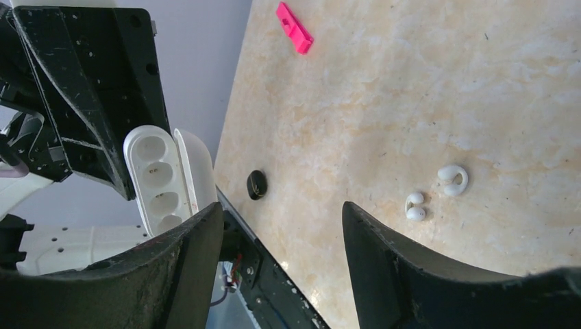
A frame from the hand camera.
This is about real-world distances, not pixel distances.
Q: Now find how far point x=542, y=166 is from point x=219, y=279.
A: 62.3 cm
Q: Now find how far point x=225, y=164 is from point x=251, y=179.
A: 19.7 cm
Q: Now find how far point x=20, y=127 is from point x=177, y=115.
A: 48.2 cm
Q: Tell me the distance between the camera and point x=220, y=160.
A: 75.9 cm
Q: I need to know which of point x=20, y=127 and point x=177, y=115 is farther from the camera.
A: point x=177, y=115
Q: What's the camera's distance to point x=542, y=166?
A: 21.7 cm
Q: What's the camera's distance to point x=225, y=164?
A: 72.7 cm
Q: Need to know if point x=219, y=279 is further from the camera than point x=251, y=179. Yes or no?
A: yes
